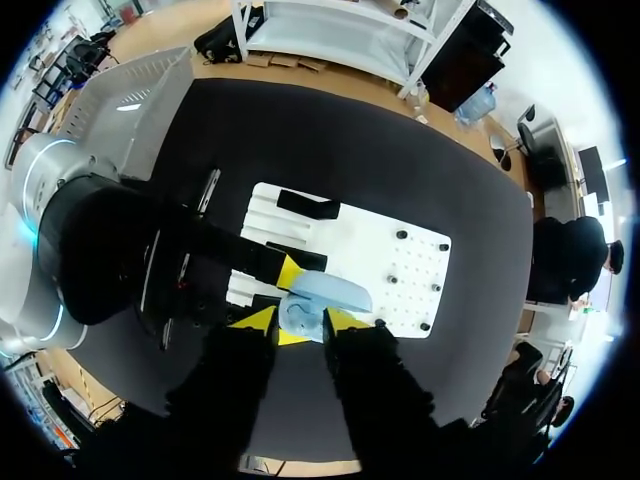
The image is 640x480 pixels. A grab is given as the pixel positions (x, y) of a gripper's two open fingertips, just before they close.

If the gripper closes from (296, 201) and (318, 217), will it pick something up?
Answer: No

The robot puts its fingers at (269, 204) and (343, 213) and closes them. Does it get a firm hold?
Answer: Yes

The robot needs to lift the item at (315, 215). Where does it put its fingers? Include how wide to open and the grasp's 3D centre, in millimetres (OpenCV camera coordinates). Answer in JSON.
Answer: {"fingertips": [[302, 225], [310, 191]], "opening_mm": 42, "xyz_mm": [-1, -29, 250]}

